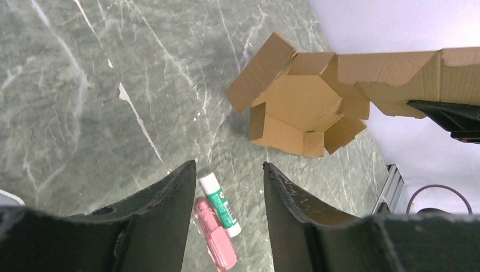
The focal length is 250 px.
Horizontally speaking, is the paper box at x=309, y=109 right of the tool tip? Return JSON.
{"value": true}

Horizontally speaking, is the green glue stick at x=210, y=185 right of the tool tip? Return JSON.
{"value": false}

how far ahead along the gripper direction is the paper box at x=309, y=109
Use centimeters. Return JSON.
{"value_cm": 20.9}

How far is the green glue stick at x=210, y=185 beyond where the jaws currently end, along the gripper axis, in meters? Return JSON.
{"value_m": 0.060}

